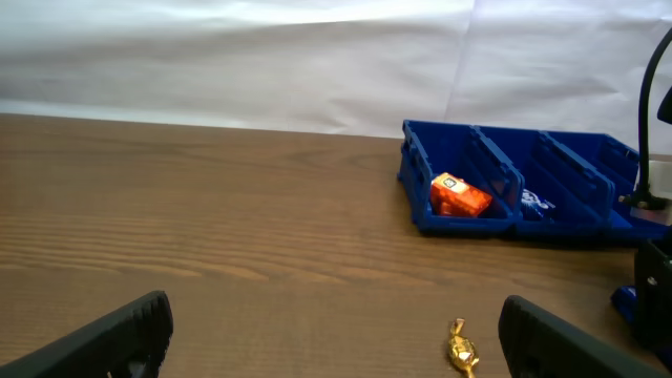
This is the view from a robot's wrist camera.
What is the remaining forward travel for the fingers to reach the blue three-compartment tray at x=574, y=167?

About 12.4 inches, forward only.

what correction lines the end effector up with the gold candy? horizontal and vertical

3.8 inches right and 6.0 inches down in the end effector's frame.

With respect to the TCP, which is closer, the blue wrapper at x=538, y=209 or the orange box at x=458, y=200?

My pick is the orange box.

Estimate the left/right move needed to align the gripper with the blue three-compartment tray.

Best guess: 10.6 inches right.

How far should the end effector advance along its axis to be level with the gold candy?

Something like 4.3 inches.

